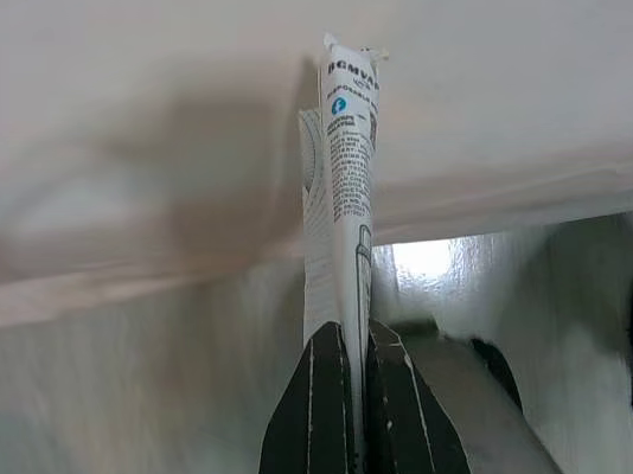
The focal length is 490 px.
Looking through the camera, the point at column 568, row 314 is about 0.582 m away.
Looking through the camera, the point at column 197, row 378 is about 0.639 m away.
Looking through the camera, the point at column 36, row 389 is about 0.661 m away.
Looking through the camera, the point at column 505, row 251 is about 0.580 m away.
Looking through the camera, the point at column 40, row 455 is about 0.674 m away.
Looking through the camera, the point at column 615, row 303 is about 0.580 m away.
